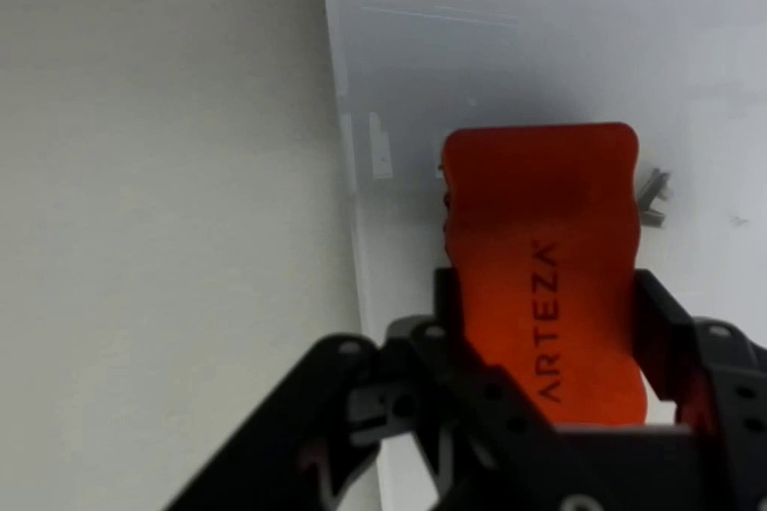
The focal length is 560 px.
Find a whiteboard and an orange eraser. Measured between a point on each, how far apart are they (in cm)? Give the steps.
Whiteboard: pixel (730, 51), depth ≈ 19.0 cm
Orange eraser: pixel (544, 193), depth ≈ 15.4 cm
Gap in the image plane ≈ 8.8 cm
Depth gap = 19.0 - 15.4 = 3.6 cm
Total distance = √(gap in the image plane² + depth gap²) = √(8.8² + 3.6²) = 9.5 cm
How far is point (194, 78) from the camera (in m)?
0.19
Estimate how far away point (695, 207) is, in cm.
20.0
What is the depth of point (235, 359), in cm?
20.7
